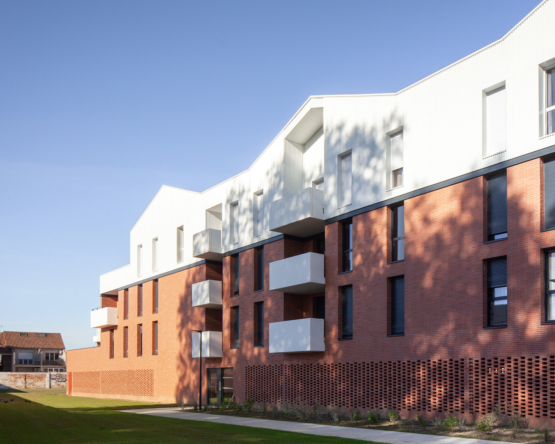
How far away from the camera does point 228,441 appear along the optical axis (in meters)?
15.1

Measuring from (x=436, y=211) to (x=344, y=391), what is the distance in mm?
8012

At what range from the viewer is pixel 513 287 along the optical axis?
17.6 meters

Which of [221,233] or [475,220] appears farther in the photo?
[221,233]

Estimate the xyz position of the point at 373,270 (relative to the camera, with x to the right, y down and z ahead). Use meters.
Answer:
(3.58, 1.79, 22.58)

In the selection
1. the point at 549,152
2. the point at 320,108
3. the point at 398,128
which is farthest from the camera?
the point at 320,108

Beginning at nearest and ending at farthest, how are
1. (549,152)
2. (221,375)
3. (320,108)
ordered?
1. (549,152)
2. (320,108)
3. (221,375)

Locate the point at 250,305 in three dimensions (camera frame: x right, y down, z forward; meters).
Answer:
(-1.31, 4.08, 29.70)

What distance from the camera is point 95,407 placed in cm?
3165

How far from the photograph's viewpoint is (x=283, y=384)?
26785 mm

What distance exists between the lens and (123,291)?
4428 cm

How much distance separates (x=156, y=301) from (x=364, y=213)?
20522mm

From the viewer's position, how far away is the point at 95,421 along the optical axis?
21070mm

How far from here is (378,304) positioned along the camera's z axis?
2220 cm

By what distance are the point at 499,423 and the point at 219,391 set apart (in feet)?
57.6

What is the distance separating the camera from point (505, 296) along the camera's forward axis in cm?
1803

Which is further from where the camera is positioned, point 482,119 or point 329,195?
point 329,195

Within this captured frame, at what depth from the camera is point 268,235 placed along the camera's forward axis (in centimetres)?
2889

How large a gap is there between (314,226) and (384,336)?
6.31 metres

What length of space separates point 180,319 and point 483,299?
21270 mm

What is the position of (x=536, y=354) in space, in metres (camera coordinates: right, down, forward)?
(7.09, 3.61, 16.67)

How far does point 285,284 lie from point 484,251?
31.5ft

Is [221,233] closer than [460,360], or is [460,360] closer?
[460,360]
